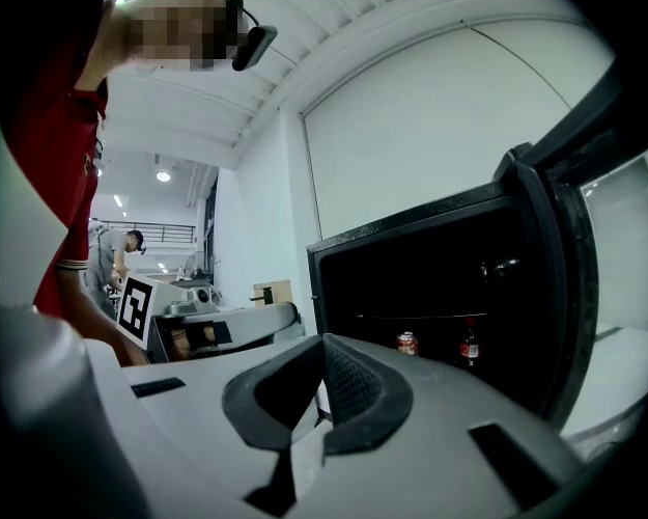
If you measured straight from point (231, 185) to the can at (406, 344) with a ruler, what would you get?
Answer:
256.9cm
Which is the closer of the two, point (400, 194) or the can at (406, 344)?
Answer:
the can at (406, 344)
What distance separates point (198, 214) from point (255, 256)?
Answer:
549.0cm
